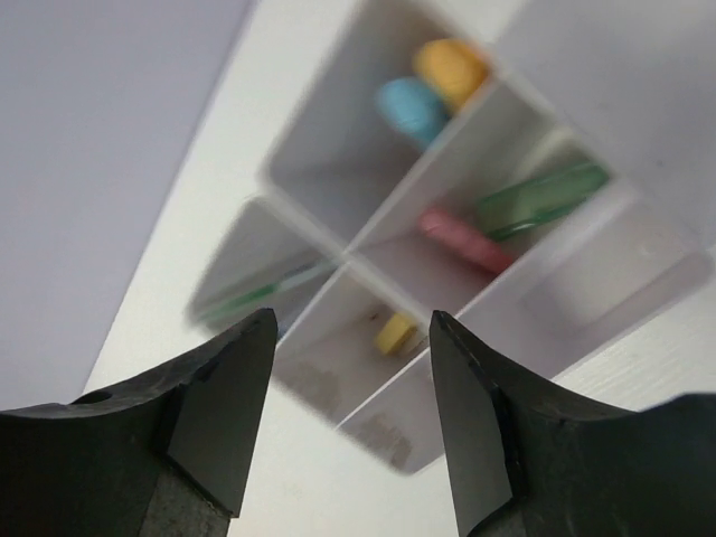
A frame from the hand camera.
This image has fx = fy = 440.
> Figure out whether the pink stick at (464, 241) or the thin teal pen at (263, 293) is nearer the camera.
It's the pink stick.
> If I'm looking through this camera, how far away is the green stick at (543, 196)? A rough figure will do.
Estimated at 228 mm.
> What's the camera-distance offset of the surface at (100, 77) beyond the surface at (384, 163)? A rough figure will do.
Close to 82 mm.
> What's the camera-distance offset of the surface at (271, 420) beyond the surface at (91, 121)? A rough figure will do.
It's 72 mm farther away.
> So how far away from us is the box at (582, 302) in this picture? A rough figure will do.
That's 245 mm.
